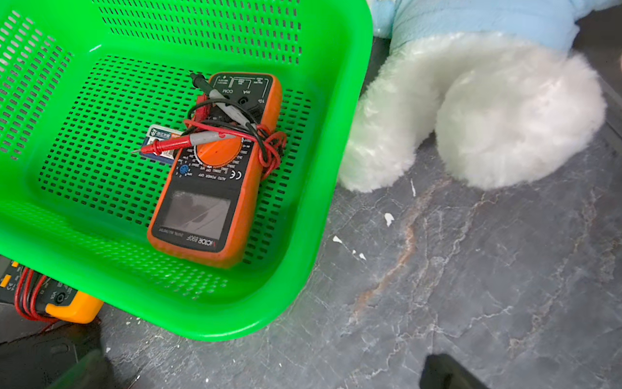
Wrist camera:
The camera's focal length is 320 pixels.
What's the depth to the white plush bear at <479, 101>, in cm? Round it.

18

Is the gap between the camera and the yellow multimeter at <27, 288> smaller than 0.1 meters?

No.

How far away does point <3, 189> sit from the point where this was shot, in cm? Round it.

29

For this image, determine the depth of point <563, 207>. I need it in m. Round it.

0.29

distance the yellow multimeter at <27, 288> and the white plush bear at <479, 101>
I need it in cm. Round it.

34

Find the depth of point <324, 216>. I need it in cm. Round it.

20

